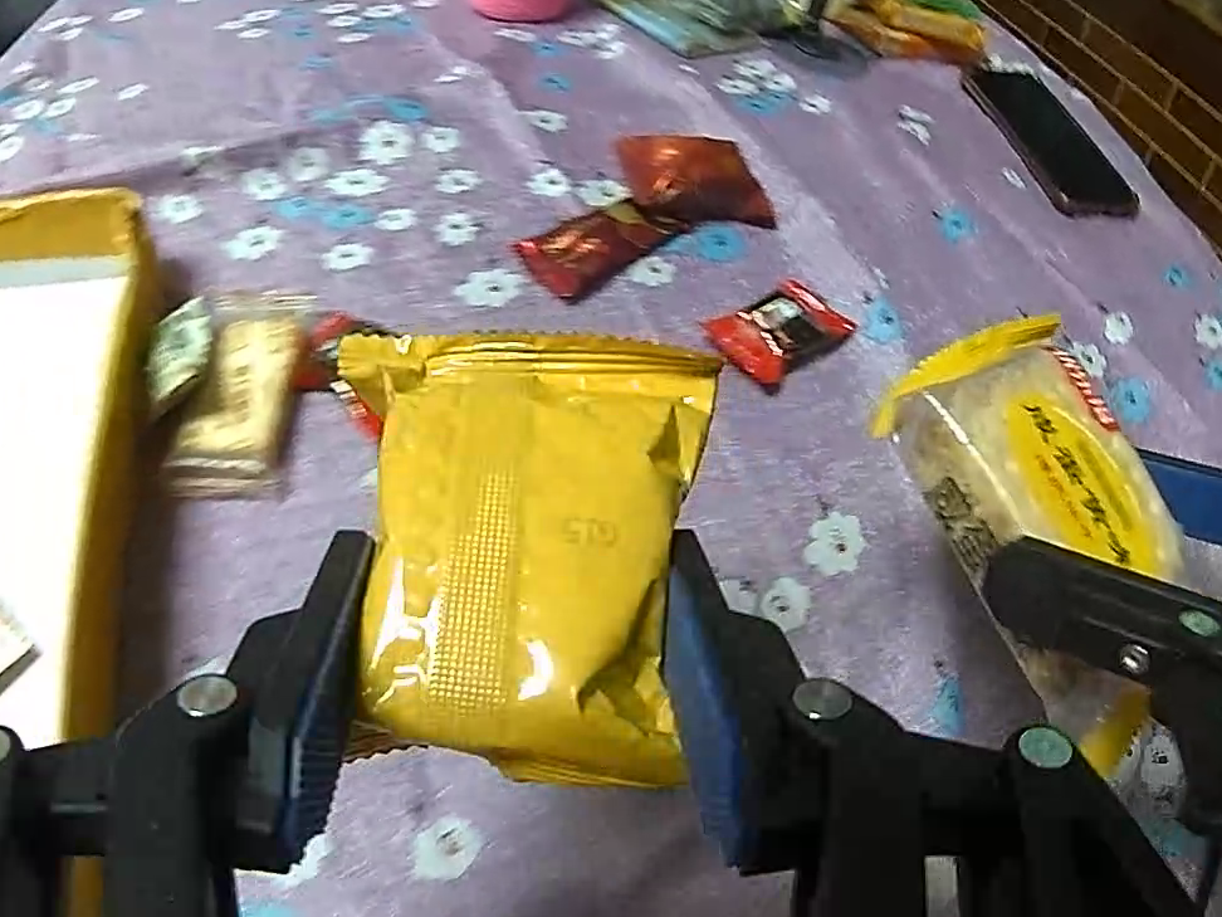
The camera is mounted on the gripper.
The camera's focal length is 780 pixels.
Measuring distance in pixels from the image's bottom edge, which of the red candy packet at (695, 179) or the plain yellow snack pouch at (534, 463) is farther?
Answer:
the red candy packet
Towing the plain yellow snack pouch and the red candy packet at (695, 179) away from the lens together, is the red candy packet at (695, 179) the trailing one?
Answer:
no
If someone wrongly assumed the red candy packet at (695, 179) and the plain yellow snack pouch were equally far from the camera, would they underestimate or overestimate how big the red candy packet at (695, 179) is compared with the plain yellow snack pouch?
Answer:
underestimate
